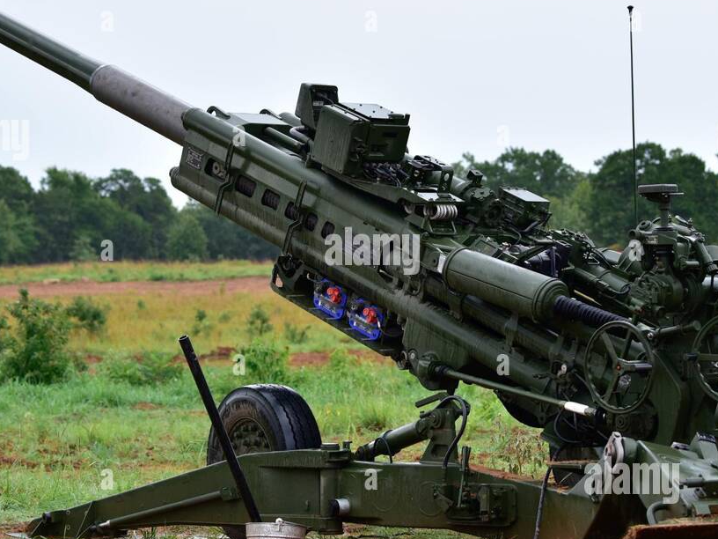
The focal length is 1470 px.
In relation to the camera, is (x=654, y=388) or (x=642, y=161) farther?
(x=642, y=161)

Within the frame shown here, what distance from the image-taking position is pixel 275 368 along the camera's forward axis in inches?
796

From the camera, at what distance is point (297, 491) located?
10.1 m

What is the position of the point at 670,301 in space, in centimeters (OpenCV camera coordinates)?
(189, 19, 890)

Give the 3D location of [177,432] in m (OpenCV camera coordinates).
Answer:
(-2.03, 1.83, 16.51)

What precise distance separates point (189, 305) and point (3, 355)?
13.7 metres

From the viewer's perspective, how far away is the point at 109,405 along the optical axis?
62.9 feet

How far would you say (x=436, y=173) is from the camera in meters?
10.6

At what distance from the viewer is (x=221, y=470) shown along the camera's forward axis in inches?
407

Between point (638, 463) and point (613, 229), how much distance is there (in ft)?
89.0

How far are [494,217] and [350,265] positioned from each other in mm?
1099

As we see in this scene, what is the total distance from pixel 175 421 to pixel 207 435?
1353 millimetres

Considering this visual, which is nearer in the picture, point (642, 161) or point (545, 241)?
point (545, 241)

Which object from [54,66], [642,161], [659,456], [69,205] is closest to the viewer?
[659,456]

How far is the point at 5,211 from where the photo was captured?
5648 cm

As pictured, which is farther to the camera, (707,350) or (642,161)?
(642,161)

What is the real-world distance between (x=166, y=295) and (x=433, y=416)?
30.8 m

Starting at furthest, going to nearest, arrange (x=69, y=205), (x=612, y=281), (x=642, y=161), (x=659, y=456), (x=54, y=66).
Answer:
(x=69, y=205), (x=642, y=161), (x=54, y=66), (x=612, y=281), (x=659, y=456)

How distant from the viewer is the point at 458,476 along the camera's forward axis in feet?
30.9

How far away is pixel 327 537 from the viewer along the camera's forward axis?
10606 millimetres

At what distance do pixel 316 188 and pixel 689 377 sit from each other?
10.6 feet

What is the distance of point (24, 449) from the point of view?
15.6 m

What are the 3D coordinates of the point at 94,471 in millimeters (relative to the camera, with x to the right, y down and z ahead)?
(-2576, 1968, 14362)
